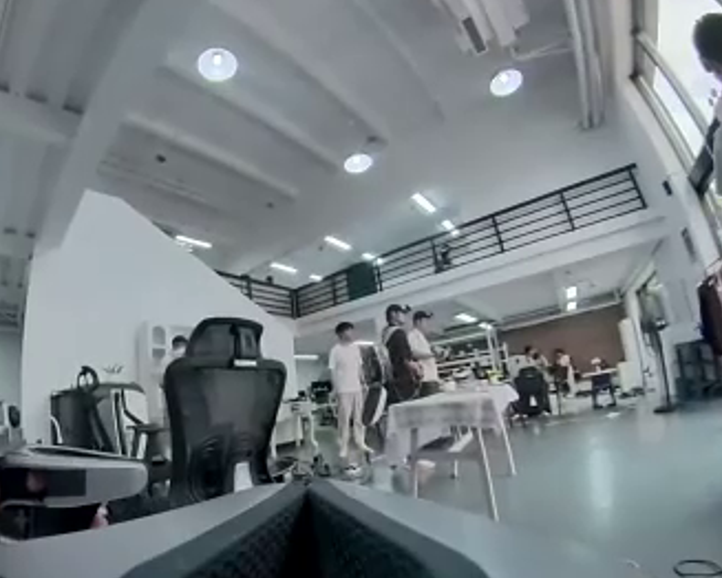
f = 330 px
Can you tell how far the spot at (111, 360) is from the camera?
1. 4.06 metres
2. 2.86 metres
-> 2.
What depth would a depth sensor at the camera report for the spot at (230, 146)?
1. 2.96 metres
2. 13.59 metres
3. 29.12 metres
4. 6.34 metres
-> 4.
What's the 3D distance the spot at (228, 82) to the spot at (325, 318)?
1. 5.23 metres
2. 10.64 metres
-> 1.
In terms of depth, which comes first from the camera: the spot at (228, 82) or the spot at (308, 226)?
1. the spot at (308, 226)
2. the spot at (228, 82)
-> 2.
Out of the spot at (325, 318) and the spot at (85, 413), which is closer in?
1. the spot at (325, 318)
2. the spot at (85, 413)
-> 2.
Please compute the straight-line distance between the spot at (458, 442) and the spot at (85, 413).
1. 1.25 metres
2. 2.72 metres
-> 2.
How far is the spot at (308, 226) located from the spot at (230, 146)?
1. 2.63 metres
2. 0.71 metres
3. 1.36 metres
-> 1.
